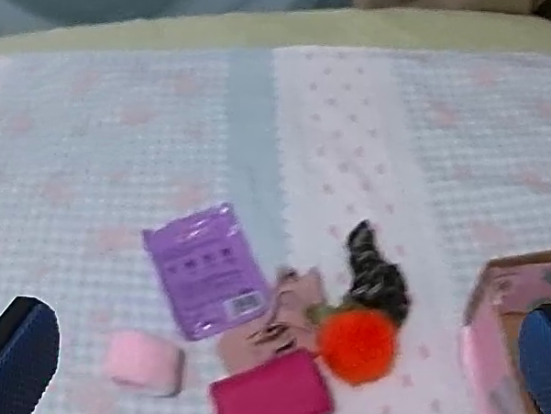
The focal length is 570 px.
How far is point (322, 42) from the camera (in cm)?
89.0
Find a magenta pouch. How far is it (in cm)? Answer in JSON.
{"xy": [270, 399], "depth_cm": 45.1}
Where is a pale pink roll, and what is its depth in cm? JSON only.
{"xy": [145, 363], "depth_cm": 50.4}
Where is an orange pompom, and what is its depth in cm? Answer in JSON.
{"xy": [358, 344], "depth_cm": 49.0}
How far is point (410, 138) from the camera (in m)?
0.754
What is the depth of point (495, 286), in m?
0.475
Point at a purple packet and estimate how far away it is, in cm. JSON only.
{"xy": [206, 269], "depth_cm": 59.6}
